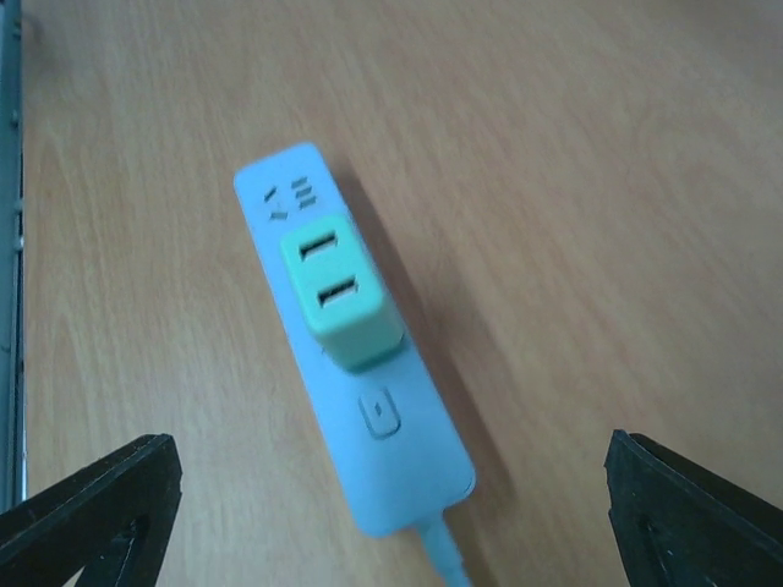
Input: From where the camera stands, is the green plug or the pale blue socket strip closer?
Output: green plug
Input: Give your best guess for how wide the green plug is. (in centimetres) Just the number.
Output: 2.5
Input: The green plug length, in centimetres? Just the number.
Output: 5.1
Input: What is the distance between the pale blue socket strip @ x=392, y=453 and the green plug @ x=344, y=299, measured point to point, in centimetres? Just the number.
Output: 6.0
